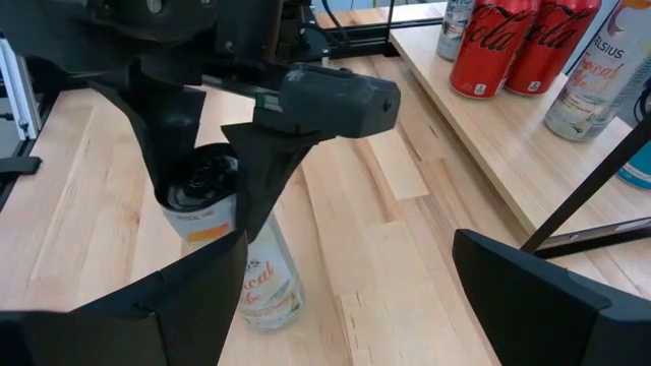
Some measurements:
From the camera's view, which side of the blue can near (634,173) should you push, left or right, to slide it away from the red can near (502,18)? left
If a printed copy of the photo were rotated by 180 degrees once, where would the red can near (502,18) be, left or right? left
